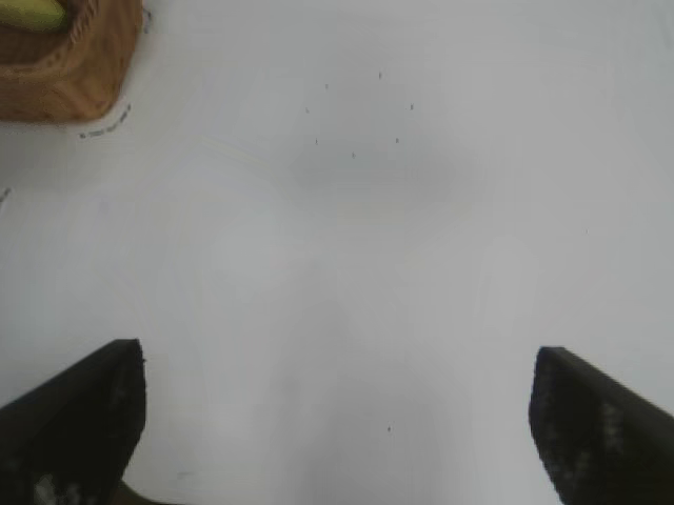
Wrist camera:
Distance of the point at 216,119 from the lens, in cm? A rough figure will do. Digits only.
42

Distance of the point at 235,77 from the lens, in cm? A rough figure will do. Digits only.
44

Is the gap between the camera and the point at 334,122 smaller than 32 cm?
No.

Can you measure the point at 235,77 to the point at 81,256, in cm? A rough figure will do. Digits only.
18

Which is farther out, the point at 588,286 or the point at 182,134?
point at 182,134

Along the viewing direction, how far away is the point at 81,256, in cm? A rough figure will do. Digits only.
37

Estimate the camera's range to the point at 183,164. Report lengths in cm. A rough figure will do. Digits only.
40

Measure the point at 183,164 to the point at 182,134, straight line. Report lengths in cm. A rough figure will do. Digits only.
3

